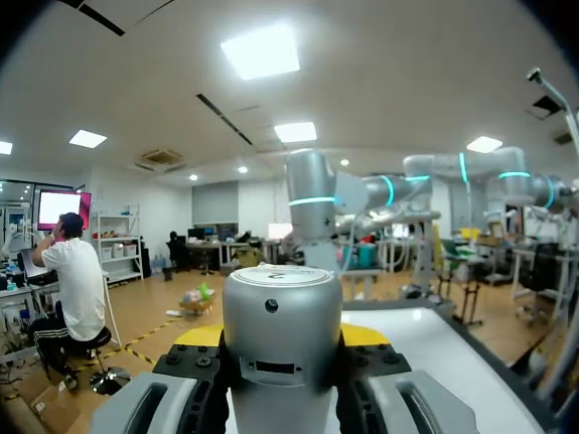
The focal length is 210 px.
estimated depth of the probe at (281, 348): 6.5 cm
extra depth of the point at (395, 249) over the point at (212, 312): 213.3 cm
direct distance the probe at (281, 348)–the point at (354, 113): 316.1 cm
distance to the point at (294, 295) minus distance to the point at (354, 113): -260.4 cm
